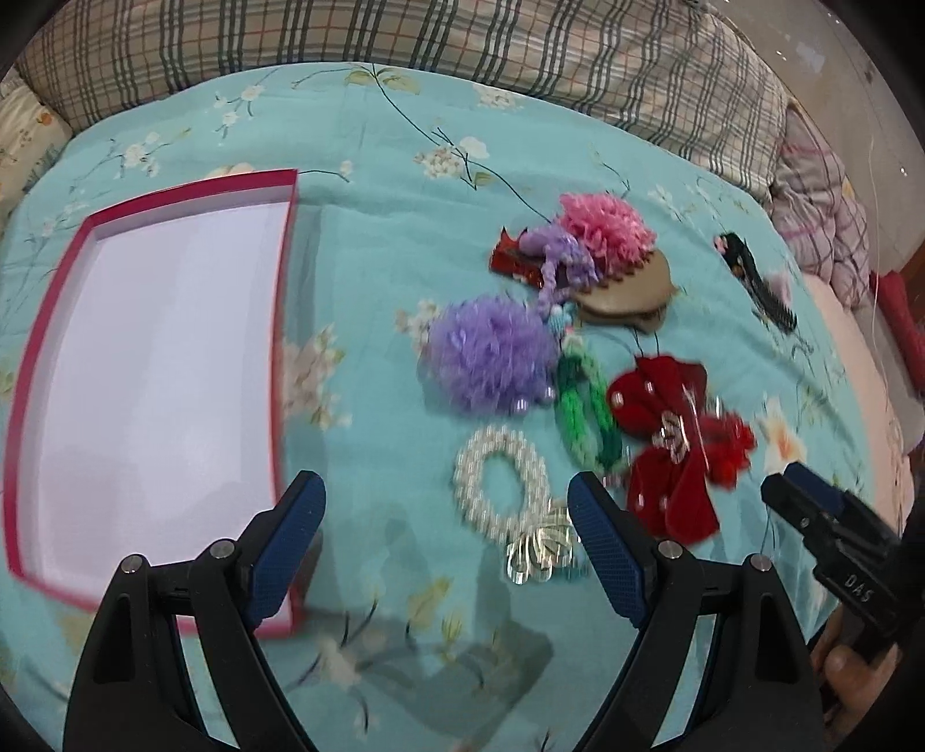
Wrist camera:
how wide the fluffy purple pom-pom scrunchie is?
Options: 8.4cm | 17.3cm
=> 8.4cm
Give the depth of the silver bow relative to the camera.
Options: 7.1cm | 10.9cm | 25.6cm | 16.7cm
=> 16.7cm
Please compare the turquoise floral bedsheet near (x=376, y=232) and the fluffy purple pom-pom scrunchie and say which is nearer to the camera.
Options: the fluffy purple pom-pom scrunchie | the turquoise floral bedsheet
=> the fluffy purple pom-pom scrunchie
Straight-line distance, the turquoise floral bedsheet to the silver bow near (x=543, y=548)?
Options: 23.1cm | 8.1cm | 13.7cm
=> 23.1cm
What depth does the camera see the green braided clip at?
Options: 20.5cm | 61.0cm | 11.9cm | 35.3cm
=> 20.5cm
